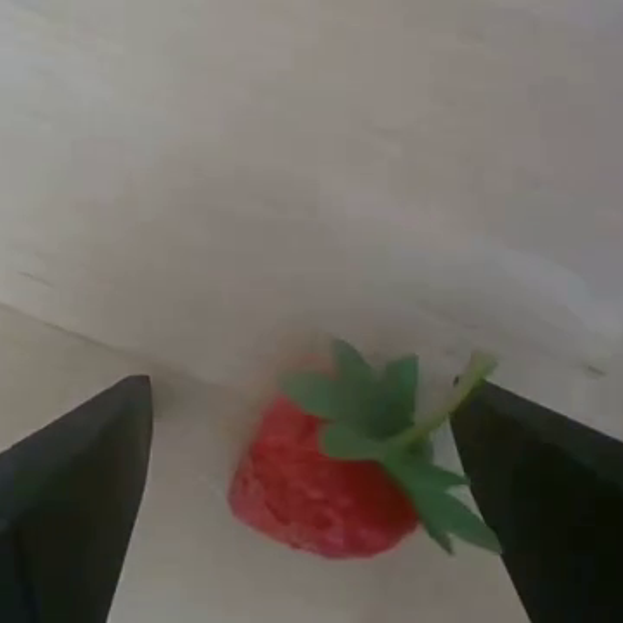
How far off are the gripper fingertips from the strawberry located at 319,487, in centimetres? 1.5 cm.
